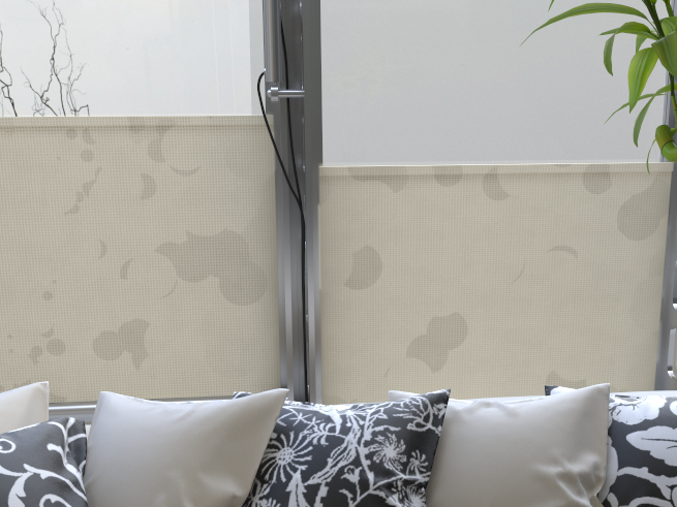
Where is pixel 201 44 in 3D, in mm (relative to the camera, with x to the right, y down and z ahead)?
(-516, -785, 3520)

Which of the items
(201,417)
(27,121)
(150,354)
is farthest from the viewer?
(150,354)

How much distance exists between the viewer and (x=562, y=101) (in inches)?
144

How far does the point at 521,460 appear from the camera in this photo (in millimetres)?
2148

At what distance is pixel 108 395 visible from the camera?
97.7 inches

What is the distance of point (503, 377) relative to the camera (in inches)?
150

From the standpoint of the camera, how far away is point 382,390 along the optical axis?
149 inches

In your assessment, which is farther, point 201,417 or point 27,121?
point 27,121

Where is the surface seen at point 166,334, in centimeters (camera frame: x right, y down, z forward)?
(-68, 32, 367)

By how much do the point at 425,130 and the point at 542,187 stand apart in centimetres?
52

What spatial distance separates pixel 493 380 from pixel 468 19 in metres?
1.47

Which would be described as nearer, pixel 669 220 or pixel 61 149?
pixel 61 149

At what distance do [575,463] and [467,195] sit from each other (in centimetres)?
164

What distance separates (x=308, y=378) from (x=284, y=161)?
91 centimetres

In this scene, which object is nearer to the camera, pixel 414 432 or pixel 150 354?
pixel 414 432

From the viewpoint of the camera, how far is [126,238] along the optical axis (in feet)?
11.7

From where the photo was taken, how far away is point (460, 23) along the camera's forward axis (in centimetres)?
357

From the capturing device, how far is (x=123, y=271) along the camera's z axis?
3601mm

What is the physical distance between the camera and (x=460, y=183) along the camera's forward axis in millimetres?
3625

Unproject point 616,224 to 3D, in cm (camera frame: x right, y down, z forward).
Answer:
(114, -12, 371)

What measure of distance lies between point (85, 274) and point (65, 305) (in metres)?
0.15

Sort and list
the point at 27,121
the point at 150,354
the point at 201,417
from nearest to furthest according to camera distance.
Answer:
the point at 201,417 → the point at 27,121 → the point at 150,354

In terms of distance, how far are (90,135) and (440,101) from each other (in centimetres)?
134
